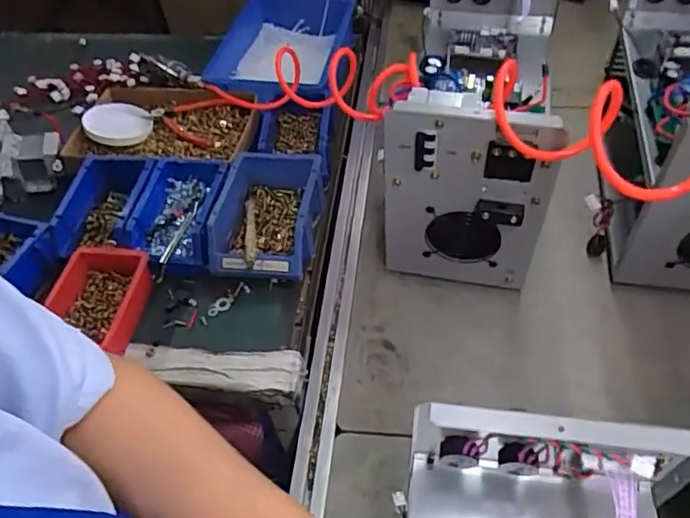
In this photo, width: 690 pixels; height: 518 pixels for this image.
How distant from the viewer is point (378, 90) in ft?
2.24

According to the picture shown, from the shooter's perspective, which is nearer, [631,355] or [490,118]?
[490,118]

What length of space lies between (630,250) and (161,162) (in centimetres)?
63.1

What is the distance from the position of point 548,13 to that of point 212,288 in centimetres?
60.9

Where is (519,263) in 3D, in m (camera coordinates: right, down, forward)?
(0.213, 0.005, 0.683)

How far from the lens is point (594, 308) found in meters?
0.73

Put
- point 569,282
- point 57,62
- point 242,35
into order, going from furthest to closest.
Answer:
point 57,62, point 242,35, point 569,282

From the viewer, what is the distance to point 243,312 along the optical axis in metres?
0.72

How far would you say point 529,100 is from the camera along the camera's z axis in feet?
1.88

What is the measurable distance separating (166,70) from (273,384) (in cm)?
65.8

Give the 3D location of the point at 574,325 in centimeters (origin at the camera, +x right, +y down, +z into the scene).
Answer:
(29.5, 8.6, 71.8)

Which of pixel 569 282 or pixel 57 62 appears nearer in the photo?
pixel 569 282

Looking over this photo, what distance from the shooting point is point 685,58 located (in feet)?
2.31

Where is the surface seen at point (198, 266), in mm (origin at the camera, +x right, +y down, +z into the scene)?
(-190, 10, 744)

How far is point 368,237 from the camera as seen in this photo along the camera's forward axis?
810 millimetres

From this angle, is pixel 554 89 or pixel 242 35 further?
pixel 242 35

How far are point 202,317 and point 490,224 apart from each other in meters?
0.37

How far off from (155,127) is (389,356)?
0.53m

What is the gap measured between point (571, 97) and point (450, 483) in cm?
76.4

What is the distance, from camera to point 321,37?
1.09 m

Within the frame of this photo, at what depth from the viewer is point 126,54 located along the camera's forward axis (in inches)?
43.70

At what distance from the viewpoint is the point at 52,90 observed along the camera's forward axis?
41.47 inches

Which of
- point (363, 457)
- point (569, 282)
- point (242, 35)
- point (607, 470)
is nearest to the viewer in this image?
point (607, 470)
